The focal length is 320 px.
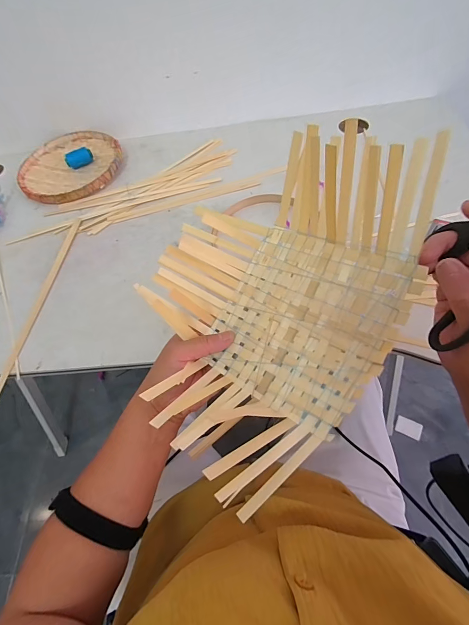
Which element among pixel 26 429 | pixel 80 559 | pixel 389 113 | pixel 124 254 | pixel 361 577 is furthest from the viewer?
pixel 26 429

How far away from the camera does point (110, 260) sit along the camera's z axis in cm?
52.0

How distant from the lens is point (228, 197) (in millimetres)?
574

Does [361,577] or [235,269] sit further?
[235,269]

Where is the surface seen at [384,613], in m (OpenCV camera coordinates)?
(0.095, 0.191, 0.199)

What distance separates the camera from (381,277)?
27.5 centimetres

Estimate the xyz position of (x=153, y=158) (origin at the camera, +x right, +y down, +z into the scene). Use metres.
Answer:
(-0.173, -0.330, 0.673)

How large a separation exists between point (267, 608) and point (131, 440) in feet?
0.59

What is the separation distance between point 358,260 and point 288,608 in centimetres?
26.4

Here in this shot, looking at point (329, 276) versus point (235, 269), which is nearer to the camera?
point (329, 276)

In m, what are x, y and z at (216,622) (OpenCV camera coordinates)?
(-0.011, 0.187, 0.190)

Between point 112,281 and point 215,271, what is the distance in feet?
0.74

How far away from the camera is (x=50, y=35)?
2.180 ft

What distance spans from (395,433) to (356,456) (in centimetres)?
59.6

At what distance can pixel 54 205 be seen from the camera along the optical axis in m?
0.61

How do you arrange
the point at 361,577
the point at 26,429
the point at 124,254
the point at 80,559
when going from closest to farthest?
the point at 361,577 → the point at 80,559 → the point at 124,254 → the point at 26,429

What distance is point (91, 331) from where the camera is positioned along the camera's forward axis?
453 millimetres

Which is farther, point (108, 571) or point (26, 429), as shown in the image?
point (26, 429)

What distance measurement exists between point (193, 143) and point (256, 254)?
0.46m

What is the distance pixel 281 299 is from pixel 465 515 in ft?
0.92

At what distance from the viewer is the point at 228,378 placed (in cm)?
31.6

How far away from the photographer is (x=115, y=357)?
426 millimetres

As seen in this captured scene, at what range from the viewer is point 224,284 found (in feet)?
1.15
